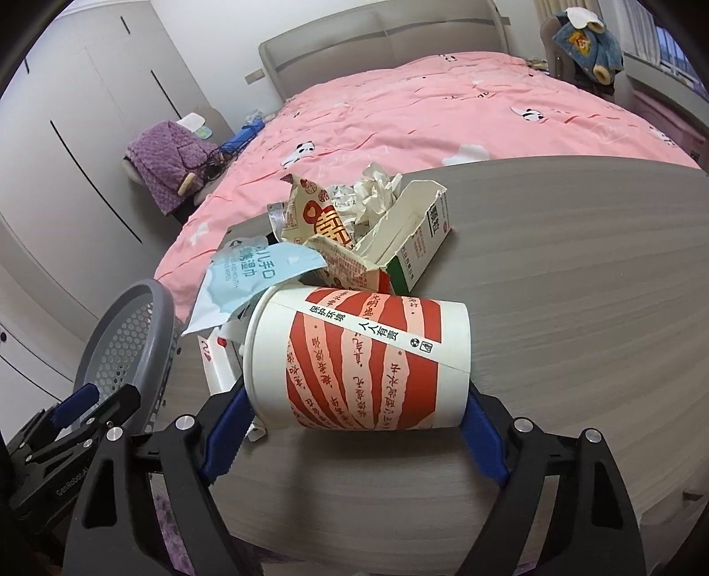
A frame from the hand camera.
Prompt: is the red-striped paper cup thinner than 1 inch across
Format: JSON
Response: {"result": false}

Prompt: The pale blue wipes packet is how far from the camera, in inches? Format: JSON
Response: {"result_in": 5.0}

Prompt: Let me check the distance from the pale blue wipes packet at (242, 270) to the red-striped paper cup at (331, 359). In inches, please. Format: JSON
Response: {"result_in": 2.7}

